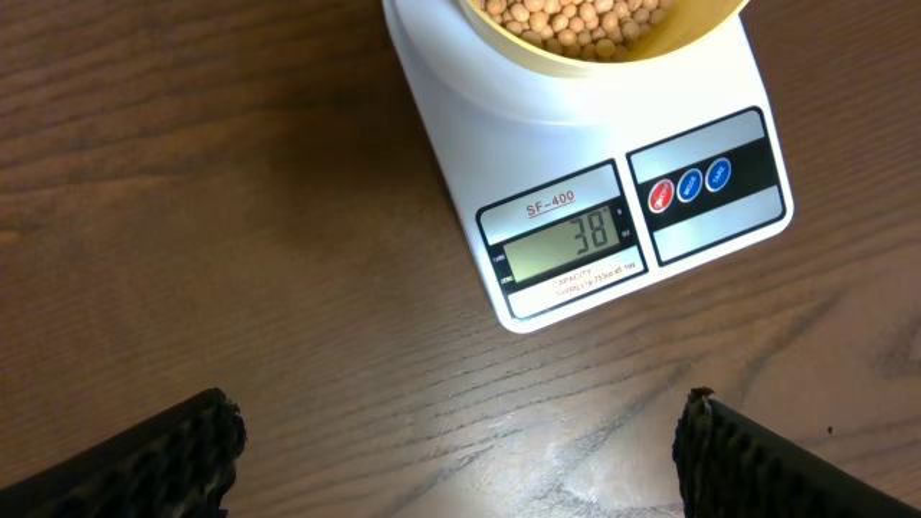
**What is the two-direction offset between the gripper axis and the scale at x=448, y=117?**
0.7 centimeters left; 3.8 centimeters up

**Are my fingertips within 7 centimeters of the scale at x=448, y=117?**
no

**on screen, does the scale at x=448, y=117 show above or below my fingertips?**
above

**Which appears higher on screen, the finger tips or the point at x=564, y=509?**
the finger tips

